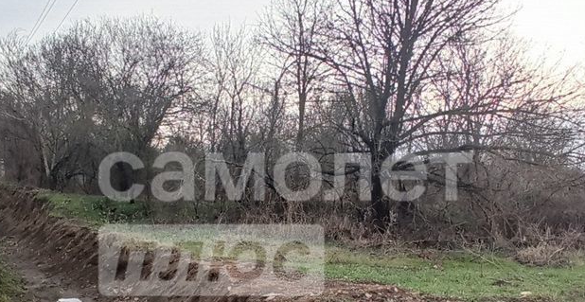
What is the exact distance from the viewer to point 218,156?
55.1 ft

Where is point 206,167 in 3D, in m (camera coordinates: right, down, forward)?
(-2.62, 0.51, 16.68)

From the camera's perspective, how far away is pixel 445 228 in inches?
545

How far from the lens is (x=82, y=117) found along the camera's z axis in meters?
21.9

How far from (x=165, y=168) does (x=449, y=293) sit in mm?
12694

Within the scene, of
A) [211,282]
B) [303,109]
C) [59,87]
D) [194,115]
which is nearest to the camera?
[211,282]

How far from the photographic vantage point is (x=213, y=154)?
55.7 feet

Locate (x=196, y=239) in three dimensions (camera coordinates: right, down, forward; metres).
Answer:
(-2.24, 2.05, 12.57)

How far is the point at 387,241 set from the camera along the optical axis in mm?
12561

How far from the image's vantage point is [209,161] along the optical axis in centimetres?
1649

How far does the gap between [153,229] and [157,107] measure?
6714 mm

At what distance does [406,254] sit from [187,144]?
949 cm

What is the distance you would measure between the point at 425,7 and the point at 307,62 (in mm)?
3295

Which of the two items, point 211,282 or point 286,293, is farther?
point 211,282

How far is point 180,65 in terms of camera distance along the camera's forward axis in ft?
71.1

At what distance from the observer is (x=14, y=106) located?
1045 inches

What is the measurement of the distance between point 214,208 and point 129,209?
3533 millimetres

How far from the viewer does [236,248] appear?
11.2 meters

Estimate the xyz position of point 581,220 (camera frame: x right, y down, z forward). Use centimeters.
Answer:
(738, 180, 1423)

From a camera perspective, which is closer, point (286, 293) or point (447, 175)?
point (286, 293)

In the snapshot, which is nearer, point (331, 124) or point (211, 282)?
point (211, 282)

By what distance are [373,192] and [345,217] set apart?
0.98 metres

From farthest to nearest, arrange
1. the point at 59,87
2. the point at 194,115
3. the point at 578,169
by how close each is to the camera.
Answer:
the point at 59,87 → the point at 194,115 → the point at 578,169
